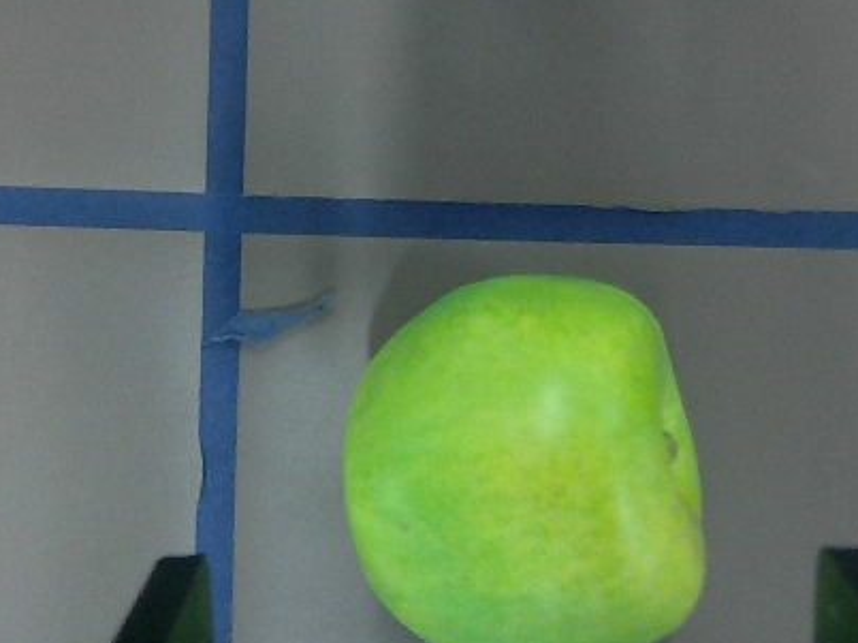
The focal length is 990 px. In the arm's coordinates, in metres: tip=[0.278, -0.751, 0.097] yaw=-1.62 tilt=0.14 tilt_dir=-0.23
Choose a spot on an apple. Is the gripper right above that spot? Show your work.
Apple: at (521, 471)
Going straight down, the gripper lands at: (495, 530)
Error right in the picture ≈ 0.006 m
Error up in the picture ≈ 0.010 m
Picture right, in the arm's axes = (cos(yaw), sin(yaw)) = (cos(-1.62), sin(-1.62)) = (-0.049, -0.999)
Picture up, in the arm's axes = (-sin(yaw), cos(yaw)) = (0.999, -0.049)
Move = error right × picture right + error up × picture up = 0.006 × (-0.049, -0.999) + 0.010 × (0.999, -0.049) = (0.010, -0.006) m
New position = tip + move = (0.278, -0.751) + (0.010, -0.006) = (0.288, -0.757) m
Length of the move = √(0.010² + (-0.006)²) = 0.012 m
Lined up (within 0.02 m)? 0.012 < 0.02, so yes
